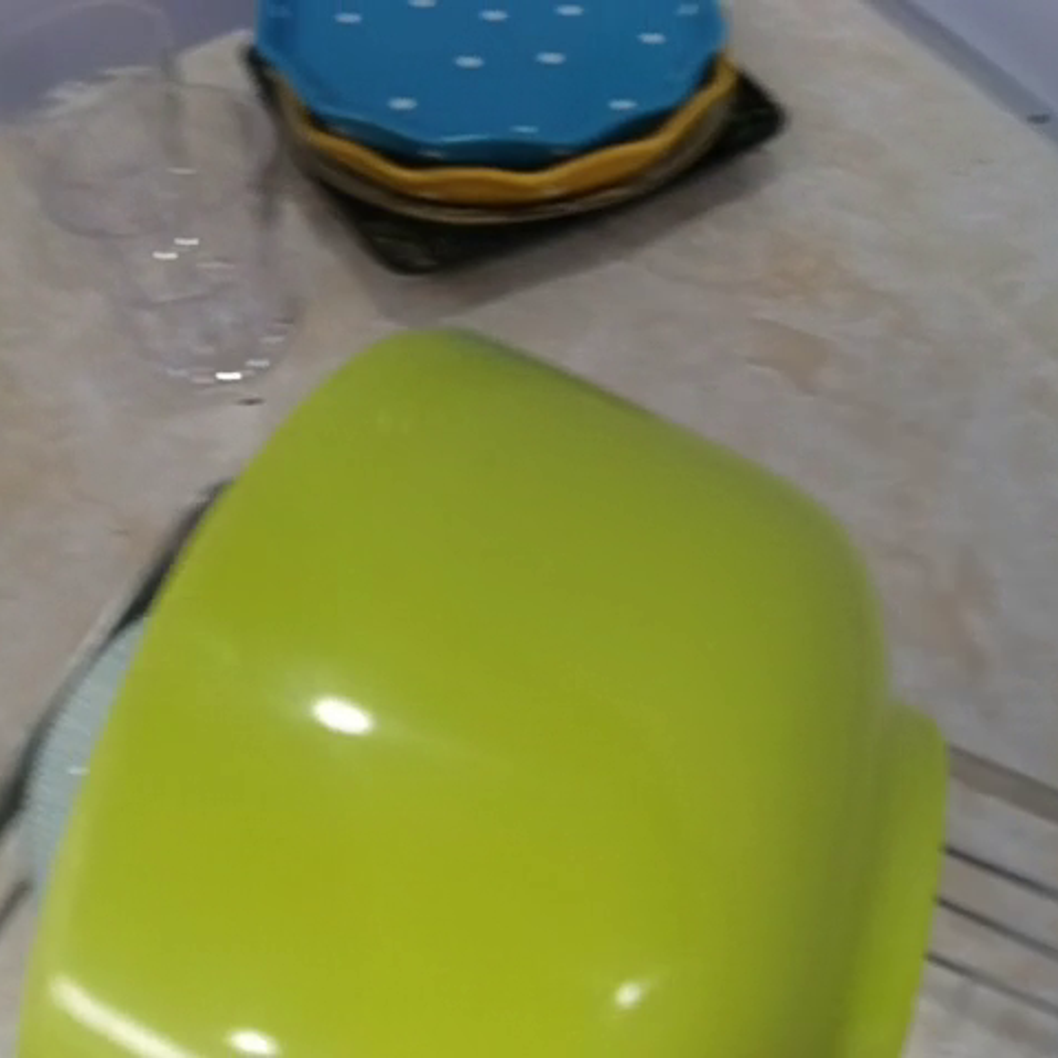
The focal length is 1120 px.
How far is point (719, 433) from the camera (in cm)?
40.2
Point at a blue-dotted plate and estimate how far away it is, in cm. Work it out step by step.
Location: (466, 82)
Opposite edges: (292, 83), (697, 83)
Size in pixels = 697 - 292 = 405 px
True size: about 15.9 cm
Depth = focal length * true size / size in pixels = 1120 * 15.9 / 405 = 44.0 cm
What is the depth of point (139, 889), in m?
0.063
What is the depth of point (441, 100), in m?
0.430
